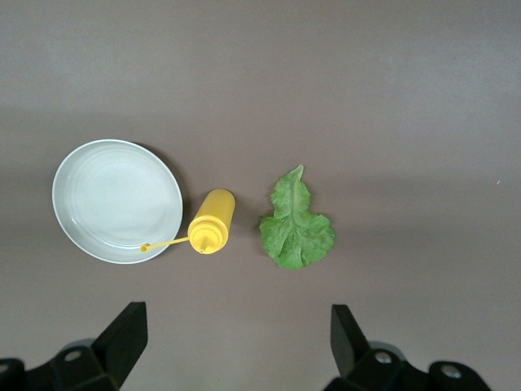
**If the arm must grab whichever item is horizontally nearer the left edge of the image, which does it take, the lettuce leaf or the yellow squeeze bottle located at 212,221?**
The yellow squeeze bottle.

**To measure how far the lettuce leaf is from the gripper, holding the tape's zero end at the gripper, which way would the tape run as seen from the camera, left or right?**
Right.

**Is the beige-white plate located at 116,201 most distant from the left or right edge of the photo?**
Right.

